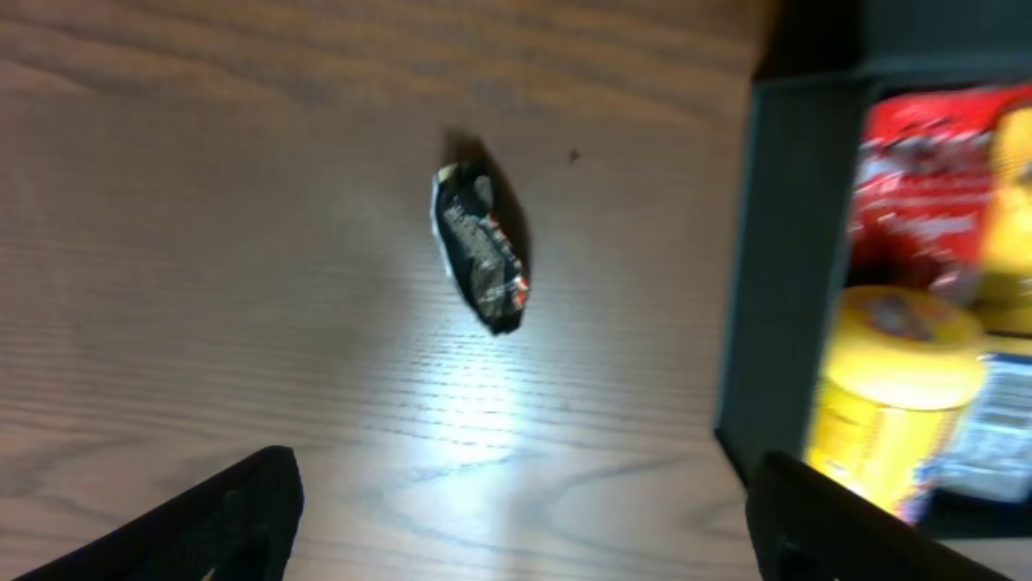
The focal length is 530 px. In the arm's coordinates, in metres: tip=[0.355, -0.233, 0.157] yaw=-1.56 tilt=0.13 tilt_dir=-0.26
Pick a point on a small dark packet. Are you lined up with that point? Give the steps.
Small dark packet: at (481, 263)
Where the gripper would land: (507, 263)
Offset right in the picture ≈ -0.011 m
Offset up in the picture ≈ -0.001 m
Picture right, in the arm's axes = (cos(yaw), sin(yaw)) = (cos(-1.56), sin(-1.56)) = (0.011, -1.000)
Picture up, in the arm's axes = (-sin(yaw), cos(yaw)) = (1.000, 0.011)
Move = offset right × picture right + offset up × picture up = -0.011 × (0.011, -1.000) + (-0.001) × (1.000, 0.011) = (-0.001, 0.011) m
Goal = tip + move = (0.355, -0.233) + (-0.001, 0.011) = (0.354, -0.222) m
Length of the move = √((-0.001)² + 0.011²) = 0.011 m
Lined up (within 0.02 m)? 0.011 < 0.02, so yes
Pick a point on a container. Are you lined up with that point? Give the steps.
Container: at (905, 368)
Where the gripper would land: (507, 263)
Offset right in the picture ≈ 0.132 m
Offset up in the picture ≈ -0.015 m
Picture right, in the arm's axes = (cos(yaw), sin(yaw)) = (cos(-1.56), sin(-1.56)) = (0.011, -1.000)
Picture up, in the arm's axes = (-sin(yaw), cos(yaw)) = (1.000, 0.011)
Move = offset right × picture right + offset up × picture up = 0.132 × (0.011, -1.000) + (-0.015) × (1.000, 0.011) = (-0.014, -0.132) m
Goal = tip + move = (0.355, -0.233) + (-0.014, -0.132) = (0.341, -0.365) m
Length of the move = √((-0.014)² + (-0.132)²) = 0.133 m
Lined up (within 0.02 m)? 0.133 ≥ 0.02, so no
